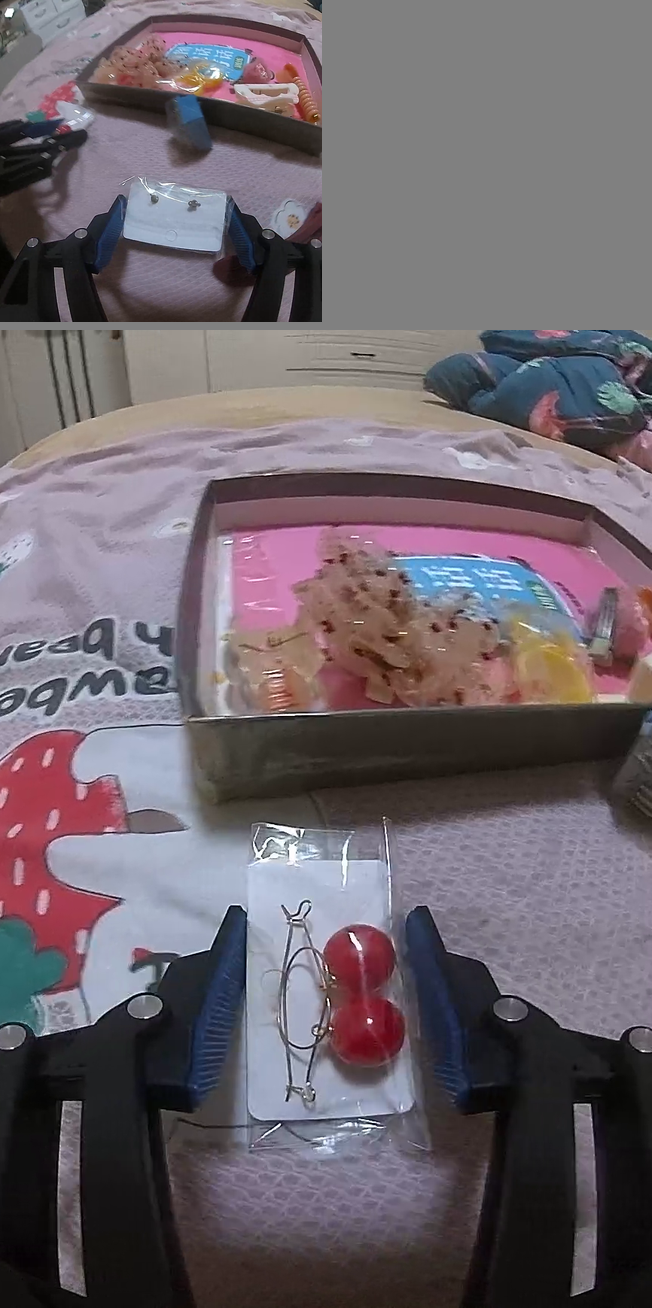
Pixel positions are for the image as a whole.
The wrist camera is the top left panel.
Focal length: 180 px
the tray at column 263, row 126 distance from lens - 13 centimetres
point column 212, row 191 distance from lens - 11 centimetres
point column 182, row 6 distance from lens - 34 centimetres
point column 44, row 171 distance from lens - 12 centimetres
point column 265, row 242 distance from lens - 7 centimetres
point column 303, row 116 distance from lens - 14 centimetres
